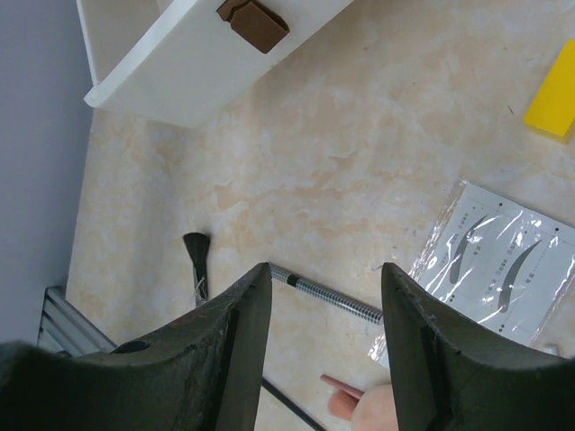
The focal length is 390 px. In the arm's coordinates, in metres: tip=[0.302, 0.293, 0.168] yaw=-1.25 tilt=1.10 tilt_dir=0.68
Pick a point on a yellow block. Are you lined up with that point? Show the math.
Yellow block: at (570, 88)
Where the gripper would land, going straight down: (451, 267)
Offset right in the picture ≈ 0.080 m
Offset up in the picture ≈ 0.098 m
Picture right, in the arm's axes = (cos(yaw), sin(yaw)) = (cos(-1.25), sin(-1.25)) = (0.315, -0.949)
Picture up, in the arm's axes = (-sin(yaw), cos(yaw)) = (0.949, 0.315)
Move = offset right * picture right + offset up * picture up = 0.080 * (0.315, -0.949) + 0.098 * (0.949, 0.315) = (0.118, -0.045) m
Target = tip + move = (0.302, 0.293) + (0.118, -0.045) = (0.420, 0.248) m
Distance to move = sqrt(0.118^2 + (-0.045)^2) = 0.126 m
Lined up (within 0.02 m)? 0.126 >= 0.02, so no
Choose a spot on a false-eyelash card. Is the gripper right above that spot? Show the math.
False-eyelash card: at (499, 264)
Where the gripper would land, going straight down: (451, 267)
Offset right in the picture ≈ 0.032 m
Offset up in the picture ≈ 0.002 m
Picture right, in the arm's axes = (cos(yaw), sin(yaw)) = (cos(-1.25), sin(-1.25)) = (0.315, -0.949)
Picture up, in the arm's axes = (-sin(yaw), cos(yaw)) = (0.949, 0.315)
Move = offset right * picture right + offset up * picture up = 0.032 * (0.315, -0.949) + 0.002 * (0.949, 0.315) = (0.012, -0.030) m
Target = tip + move = (0.302, 0.293) + (0.012, -0.030) = (0.314, 0.263) m
Distance to move = sqrt(0.012^2 + (-0.030)^2) = 0.032 m
Lined up (within 0.02 m)? 0.032 >= 0.02, so no
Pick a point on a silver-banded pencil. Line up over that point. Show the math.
Silver-banded pencil: at (324, 295)
Where the gripper would land, going straight down: (451, 267)
Offset right in the picture ≈ -0.106 m
Offset up in the picture ≈ -0.025 m
Picture right, in the arm's axes = (cos(yaw), sin(yaw)) = (cos(-1.25), sin(-1.25)) = (0.315, -0.949)
Picture up, in the arm's axes = (-sin(yaw), cos(yaw)) = (0.949, 0.315)
Move = offset right * picture right + offset up * picture up = -0.106 * (0.315, -0.949) + (-0.025) * (0.949, 0.315) = (-0.057, 0.093) m
Target = tip + move = (0.302, 0.293) + (-0.057, 0.093) = (0.245, 0.386) m
Distance to move = sqrt((-0.057)^2 + 0.093^2) = 0.109 m
Lined up before the move (within 0.02 m)? 0.109 >= 0.02, so no
